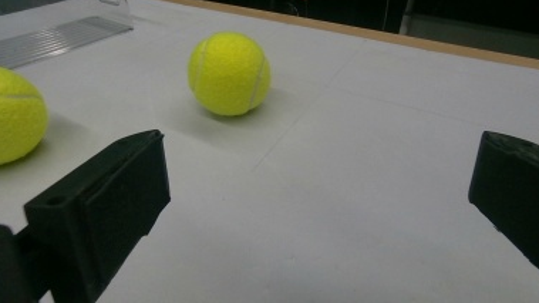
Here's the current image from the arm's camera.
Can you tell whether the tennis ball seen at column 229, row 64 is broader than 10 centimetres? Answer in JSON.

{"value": false}

